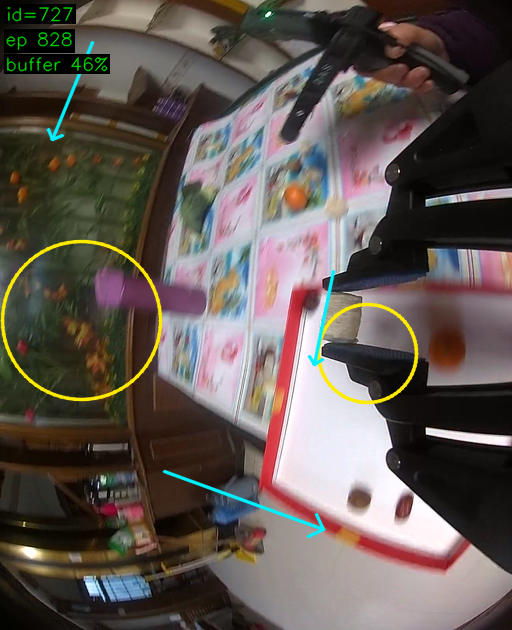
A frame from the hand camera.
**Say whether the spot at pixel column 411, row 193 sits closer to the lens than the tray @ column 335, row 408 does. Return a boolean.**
true

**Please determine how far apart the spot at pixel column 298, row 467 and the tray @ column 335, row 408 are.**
9.7 cm

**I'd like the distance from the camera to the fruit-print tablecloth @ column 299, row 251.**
31.2 cm

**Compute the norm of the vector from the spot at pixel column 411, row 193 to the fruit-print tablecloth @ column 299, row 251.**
25.3 cm

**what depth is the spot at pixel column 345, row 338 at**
10.8 cm

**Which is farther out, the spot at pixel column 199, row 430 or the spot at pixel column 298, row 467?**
the spot at pixel column 199, row 430

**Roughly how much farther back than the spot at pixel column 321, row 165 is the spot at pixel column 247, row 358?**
7.9 cm

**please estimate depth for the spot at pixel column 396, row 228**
6.4 cm

